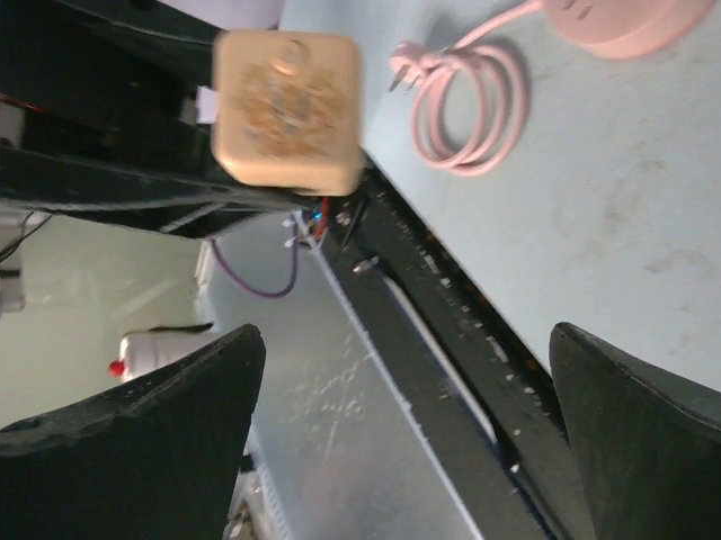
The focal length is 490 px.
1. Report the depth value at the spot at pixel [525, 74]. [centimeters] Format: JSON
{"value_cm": 32.7}
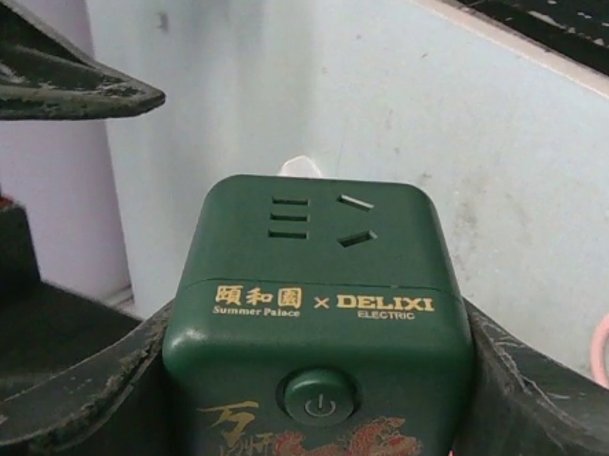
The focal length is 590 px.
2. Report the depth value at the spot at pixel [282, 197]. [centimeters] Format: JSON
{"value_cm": 13.2}
